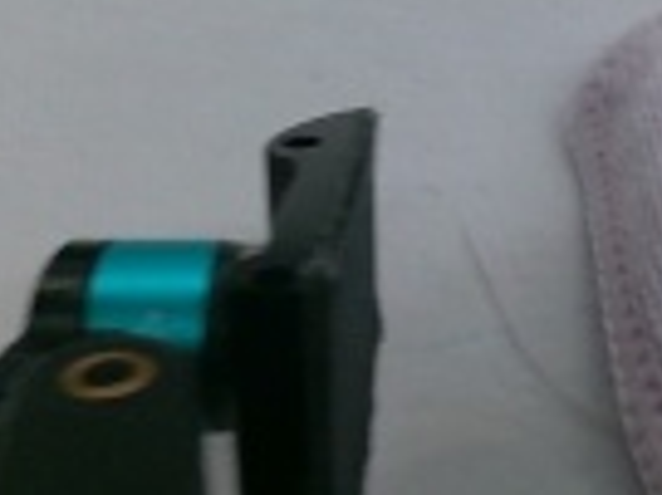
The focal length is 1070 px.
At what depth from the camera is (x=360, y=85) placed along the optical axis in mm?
145

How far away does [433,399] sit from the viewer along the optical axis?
0.397 feet

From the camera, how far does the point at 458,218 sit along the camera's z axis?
0.439ft

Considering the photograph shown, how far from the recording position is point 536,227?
0.436 ft

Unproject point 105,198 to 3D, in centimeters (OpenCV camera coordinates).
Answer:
(-2.7, -0.6, 13.5)

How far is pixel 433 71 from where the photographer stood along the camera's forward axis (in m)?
0.146

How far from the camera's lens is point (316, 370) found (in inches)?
2.88

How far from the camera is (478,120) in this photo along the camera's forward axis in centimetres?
14.2

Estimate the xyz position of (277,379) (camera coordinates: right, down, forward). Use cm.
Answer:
(-0.3, 0.9, 7.4)

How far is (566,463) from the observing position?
11.7cm

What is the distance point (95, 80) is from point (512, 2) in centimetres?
6.0

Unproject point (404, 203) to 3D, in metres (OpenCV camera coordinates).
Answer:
(0.010, -0.006, 0.135)

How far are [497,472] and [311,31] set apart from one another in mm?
67

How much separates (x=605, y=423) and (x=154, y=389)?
67 mm

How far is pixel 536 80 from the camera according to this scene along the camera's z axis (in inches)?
5.74
